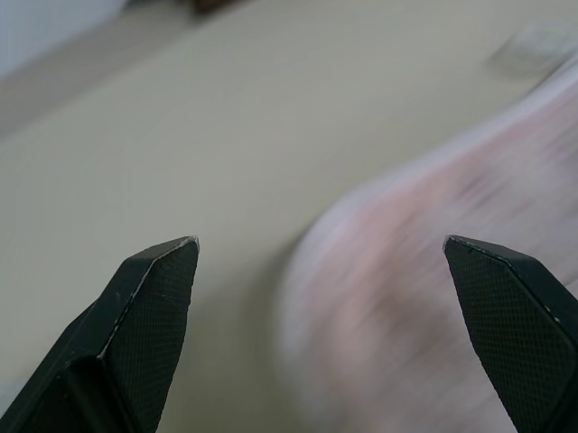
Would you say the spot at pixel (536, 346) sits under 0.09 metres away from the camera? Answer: yes
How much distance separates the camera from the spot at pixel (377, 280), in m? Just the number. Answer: 0.145
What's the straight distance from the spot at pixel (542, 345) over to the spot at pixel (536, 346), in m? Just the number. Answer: 0.002
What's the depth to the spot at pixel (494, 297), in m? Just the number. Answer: 0.078
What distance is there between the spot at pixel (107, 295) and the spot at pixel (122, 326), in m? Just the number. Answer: 0.008
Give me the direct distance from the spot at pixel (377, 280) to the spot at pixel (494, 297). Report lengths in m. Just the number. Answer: 0.068
